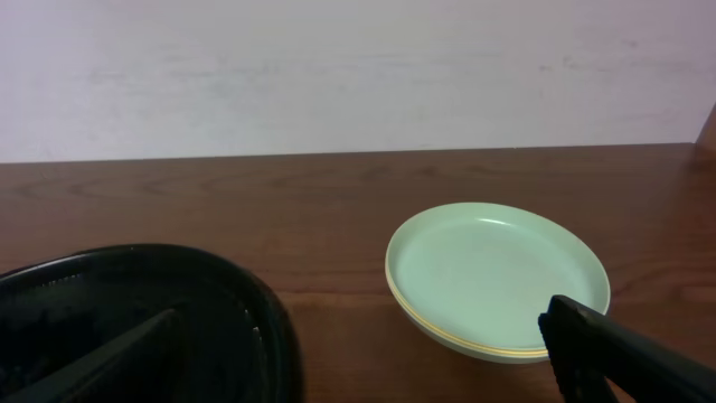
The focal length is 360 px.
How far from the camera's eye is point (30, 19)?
51.5 centimetres

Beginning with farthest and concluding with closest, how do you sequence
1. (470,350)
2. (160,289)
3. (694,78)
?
(694,78), (160,289), (470,350)

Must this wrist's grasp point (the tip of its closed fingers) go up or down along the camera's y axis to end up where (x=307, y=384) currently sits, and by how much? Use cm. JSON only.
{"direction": "down", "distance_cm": 9.7}

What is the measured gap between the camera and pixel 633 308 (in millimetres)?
306

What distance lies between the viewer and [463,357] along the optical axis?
10.72 inches

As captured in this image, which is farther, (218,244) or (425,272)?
(218,244)

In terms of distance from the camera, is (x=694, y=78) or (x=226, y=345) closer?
(x=226, y=345)

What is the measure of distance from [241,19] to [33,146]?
0.429 m

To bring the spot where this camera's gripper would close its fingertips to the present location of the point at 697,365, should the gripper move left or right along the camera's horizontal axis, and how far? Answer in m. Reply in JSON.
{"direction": "right", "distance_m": 0.057}

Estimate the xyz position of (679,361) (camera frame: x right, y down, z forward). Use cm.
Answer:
(5.5, 2.7, 6.1)

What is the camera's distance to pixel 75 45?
531 millimetres

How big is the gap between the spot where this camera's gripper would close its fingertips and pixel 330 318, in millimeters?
224

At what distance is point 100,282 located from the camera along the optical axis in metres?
0.346

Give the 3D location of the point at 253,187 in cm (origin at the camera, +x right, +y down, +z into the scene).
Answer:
(-14.3, -1.8, 51.3)

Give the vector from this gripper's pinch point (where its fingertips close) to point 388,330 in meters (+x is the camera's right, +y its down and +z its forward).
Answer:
(0.028, 0.072, 0.201)

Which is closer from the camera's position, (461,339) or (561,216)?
(461,339)

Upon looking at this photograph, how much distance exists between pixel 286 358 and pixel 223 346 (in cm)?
5.8

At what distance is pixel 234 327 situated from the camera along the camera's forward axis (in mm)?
296

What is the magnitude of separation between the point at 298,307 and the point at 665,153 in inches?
24.48

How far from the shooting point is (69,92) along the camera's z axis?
0.566m

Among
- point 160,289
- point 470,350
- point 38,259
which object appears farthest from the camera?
point 38,259

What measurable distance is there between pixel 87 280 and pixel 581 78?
69.8cm

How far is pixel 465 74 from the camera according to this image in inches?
21.86

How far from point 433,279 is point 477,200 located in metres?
0.167

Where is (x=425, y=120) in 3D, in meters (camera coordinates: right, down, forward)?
(0.115, -0.129, 0.589)

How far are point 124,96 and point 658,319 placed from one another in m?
0.721

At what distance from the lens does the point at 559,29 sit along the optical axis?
1.721 ft
